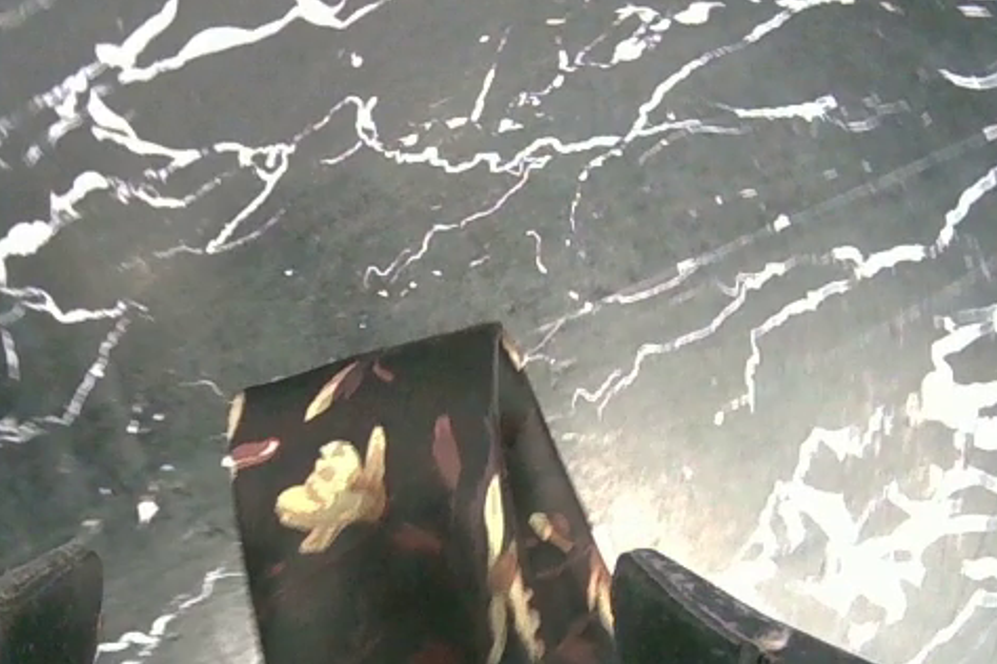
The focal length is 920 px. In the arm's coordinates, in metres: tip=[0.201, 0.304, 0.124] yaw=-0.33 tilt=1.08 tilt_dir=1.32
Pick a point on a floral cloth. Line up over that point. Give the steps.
Floral cloth: pixel (425, 566)
Spot straight below the gripper: (390, 582)
Offset right in the image ~ 0.007 m
Offset up in the image ~ 0.004 m
Image right, in the arm's axes = (cos(yaw), sin(yaw)) = (cos(-0.33), sin(-0.33)) = (0.946, -0.324)
Image up, in the arm's axes = (-sin(yaw), cos(yaw)) = (0.324, 0.946)
Move = offset right * image right + offset up * image up = 0.007 * (0.946, -0.324) + 0.004 * (0.324, 0.946) = (0.008, 0.002) m
Target = tip + move = (0.201, 0.304) + (0.008, 0.002) = (0.209, 0.306) m
Distance to move = sqrt(0.008**2 + 0.002**2) = 0.008 m
Lined up to begin with (within 0.02 m)? 0.008 < 0.02, so yes
